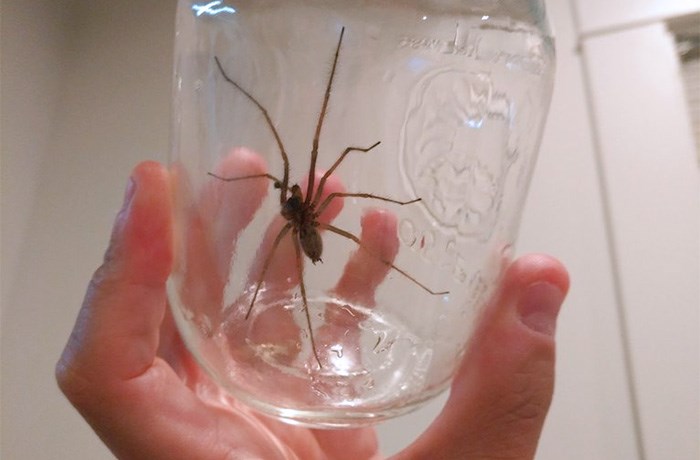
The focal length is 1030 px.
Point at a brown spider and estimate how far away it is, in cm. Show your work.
Location: (310, 201)
Opposite edges: (322, 366), (343, 27)
Span in the image = √((343 − 322)² + (366 − 27)²) = 340 px
True span ≈ 7.7 cm
Depth = focal length × true span ÷ span in the image = 1030 × 7.7 ÷ 340 = 23.3 cm
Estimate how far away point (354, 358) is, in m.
0.212
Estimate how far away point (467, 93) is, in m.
0.220
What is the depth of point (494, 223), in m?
0.217
